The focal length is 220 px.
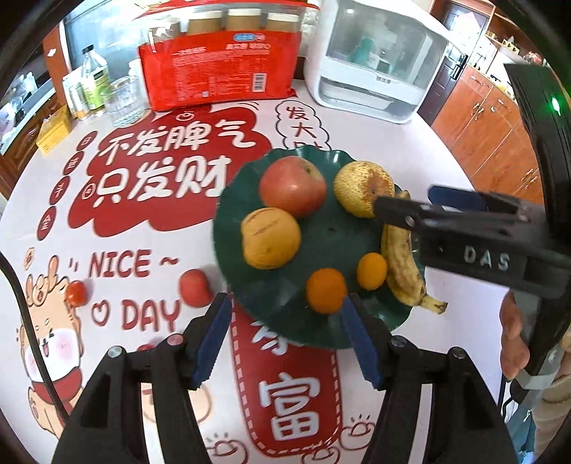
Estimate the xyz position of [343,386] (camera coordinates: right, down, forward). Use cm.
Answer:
(5.7, 13.7, 17.1)

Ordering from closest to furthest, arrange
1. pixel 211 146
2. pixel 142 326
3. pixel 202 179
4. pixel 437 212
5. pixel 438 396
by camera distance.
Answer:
pixel 438 396 < pixel 437 212 < pixel 142 326 < pixel 202 179 < pixel 211 146

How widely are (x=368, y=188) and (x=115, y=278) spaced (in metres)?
0.29

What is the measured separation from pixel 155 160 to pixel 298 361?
1.033 ft

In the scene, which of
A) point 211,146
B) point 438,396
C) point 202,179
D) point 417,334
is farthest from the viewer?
point 211,146

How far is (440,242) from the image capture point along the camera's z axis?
7.5 cm

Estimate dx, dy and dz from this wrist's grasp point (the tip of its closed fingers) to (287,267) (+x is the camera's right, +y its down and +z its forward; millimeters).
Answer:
(3, -11, 80)

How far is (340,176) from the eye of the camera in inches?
8.93

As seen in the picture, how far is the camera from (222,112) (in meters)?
0.33

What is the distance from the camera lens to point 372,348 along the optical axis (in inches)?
2.81

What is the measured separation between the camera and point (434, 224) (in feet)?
0.25

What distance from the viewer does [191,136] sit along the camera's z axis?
0.29 meters

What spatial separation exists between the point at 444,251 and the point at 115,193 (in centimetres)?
34.4

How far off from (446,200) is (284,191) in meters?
0.15

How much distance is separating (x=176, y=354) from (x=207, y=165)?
0.26 m

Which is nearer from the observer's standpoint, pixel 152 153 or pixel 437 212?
pixel 437 212

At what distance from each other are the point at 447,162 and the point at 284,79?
0.40 metres

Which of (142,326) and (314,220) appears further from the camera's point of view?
(314,220)

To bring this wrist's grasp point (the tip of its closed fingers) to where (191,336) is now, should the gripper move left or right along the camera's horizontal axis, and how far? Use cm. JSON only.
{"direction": "left", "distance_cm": 3.4}

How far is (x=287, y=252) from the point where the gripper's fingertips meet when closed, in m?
0.06

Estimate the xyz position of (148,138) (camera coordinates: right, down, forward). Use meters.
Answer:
(-0.226, -0.172, 0.284)

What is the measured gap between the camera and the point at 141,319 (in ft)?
0.56

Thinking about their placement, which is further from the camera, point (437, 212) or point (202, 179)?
point (202, 179)

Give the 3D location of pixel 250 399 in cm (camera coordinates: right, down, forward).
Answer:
(-3.0, 13.9, 15.6)

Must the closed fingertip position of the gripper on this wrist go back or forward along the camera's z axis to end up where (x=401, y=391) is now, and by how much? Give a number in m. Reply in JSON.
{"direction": "back", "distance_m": 0.082}

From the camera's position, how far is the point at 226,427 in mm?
140

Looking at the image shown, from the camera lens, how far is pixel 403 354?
0.210ft
